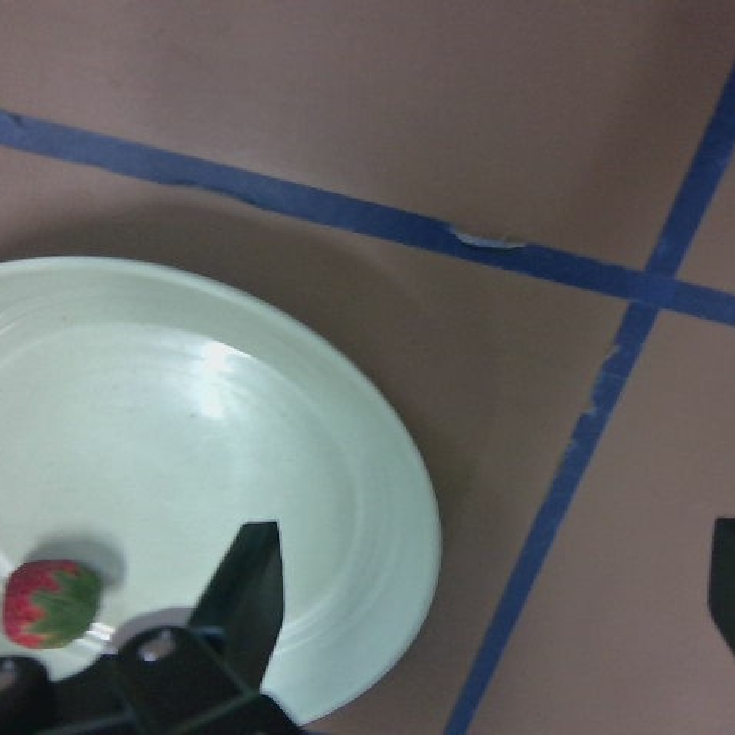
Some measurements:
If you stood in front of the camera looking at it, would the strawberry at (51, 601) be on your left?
No
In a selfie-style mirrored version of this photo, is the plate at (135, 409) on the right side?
Yes
